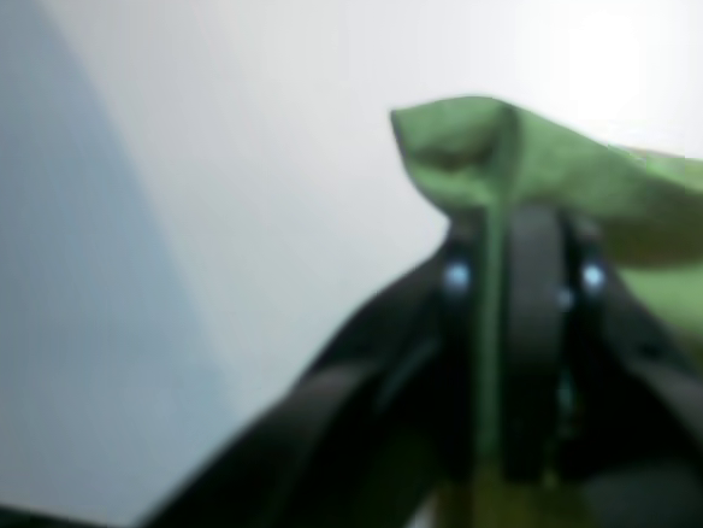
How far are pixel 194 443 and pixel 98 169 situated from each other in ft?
0.332

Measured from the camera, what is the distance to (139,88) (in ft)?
0.836

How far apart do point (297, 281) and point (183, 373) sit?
0.151ft

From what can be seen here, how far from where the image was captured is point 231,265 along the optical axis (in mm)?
229

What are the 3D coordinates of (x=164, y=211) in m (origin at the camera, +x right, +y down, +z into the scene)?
(-0.060, -0.017, 0.241)

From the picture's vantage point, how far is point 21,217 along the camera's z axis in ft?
0.839

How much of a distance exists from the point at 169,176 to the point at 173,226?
1.8 centimetres

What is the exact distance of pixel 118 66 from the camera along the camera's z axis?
0.259 m

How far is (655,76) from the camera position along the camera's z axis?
202mm

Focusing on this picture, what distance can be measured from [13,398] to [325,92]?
0.466 ft

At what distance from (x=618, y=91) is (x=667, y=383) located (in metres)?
0.156

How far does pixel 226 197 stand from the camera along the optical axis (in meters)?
0.235

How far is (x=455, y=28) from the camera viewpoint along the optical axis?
0.225 meters

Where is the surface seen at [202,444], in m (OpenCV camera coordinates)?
(-0.044, 0.056, 0.217)

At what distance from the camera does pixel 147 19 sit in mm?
261

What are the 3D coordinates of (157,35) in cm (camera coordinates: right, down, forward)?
(-6.6, -8.1, 25.8)

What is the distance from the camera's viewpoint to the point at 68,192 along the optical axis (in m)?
0.253

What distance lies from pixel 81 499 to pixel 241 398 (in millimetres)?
58
